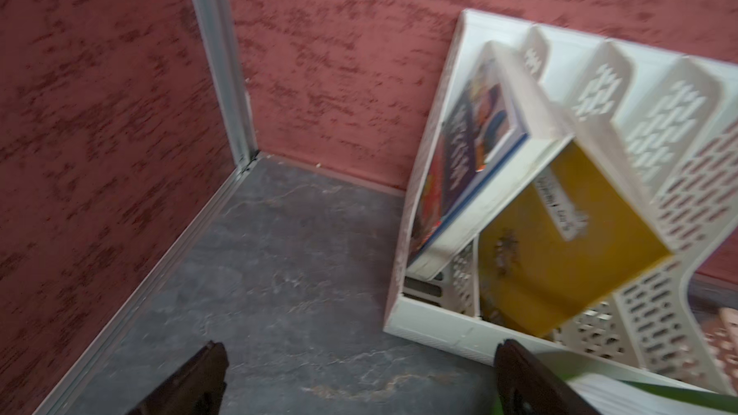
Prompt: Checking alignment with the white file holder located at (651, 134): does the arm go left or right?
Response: Right, that's it.

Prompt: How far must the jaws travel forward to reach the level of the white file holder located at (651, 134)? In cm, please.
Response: Looks like 25.4 cm.

